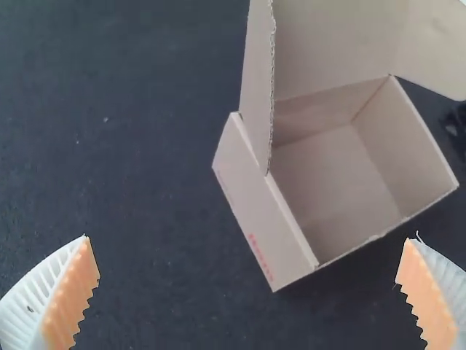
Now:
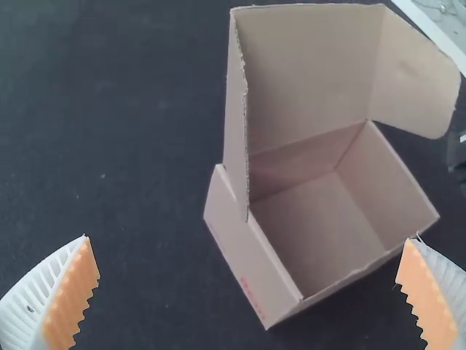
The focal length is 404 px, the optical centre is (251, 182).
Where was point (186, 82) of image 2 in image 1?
[198, 21]
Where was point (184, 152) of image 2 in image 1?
[194, 95]
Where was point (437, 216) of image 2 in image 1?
[457, 184]
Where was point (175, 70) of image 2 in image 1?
[187, 9]
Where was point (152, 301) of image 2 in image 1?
[153, 257]
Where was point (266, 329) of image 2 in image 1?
[273, 291]
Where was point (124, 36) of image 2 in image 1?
out of view
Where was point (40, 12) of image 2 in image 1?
out of view
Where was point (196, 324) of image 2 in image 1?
[200, 283]
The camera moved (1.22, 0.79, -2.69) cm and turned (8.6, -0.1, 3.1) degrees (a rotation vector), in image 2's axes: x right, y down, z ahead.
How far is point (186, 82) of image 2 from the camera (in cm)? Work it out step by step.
Match in image 1: (198, 21)
Lens distortion: too large to triangulate
Depth ≈ 49.7 cm
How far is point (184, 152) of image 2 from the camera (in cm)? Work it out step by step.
Match in image 1: (194, 95)
Lens distortion: small
With the camera's turn undone = (194, 95) rotated by (-8.6, 0.1, -3.1) degrees = (193, 160)
Disparity in x = 193 - 184 = 9 px, too small to triangulate
Depth ≈ 43.3 cm
